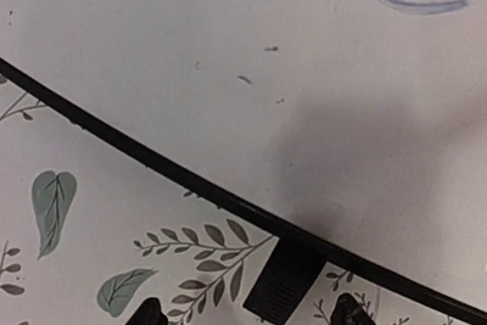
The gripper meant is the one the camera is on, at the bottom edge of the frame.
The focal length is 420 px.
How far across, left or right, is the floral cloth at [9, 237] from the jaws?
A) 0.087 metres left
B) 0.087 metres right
A

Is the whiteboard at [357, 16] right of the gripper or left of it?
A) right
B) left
A

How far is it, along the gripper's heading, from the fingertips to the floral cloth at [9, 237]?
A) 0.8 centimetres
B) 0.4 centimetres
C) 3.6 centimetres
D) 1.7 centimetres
C

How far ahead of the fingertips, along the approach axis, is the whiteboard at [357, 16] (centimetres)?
1.0 centimetres

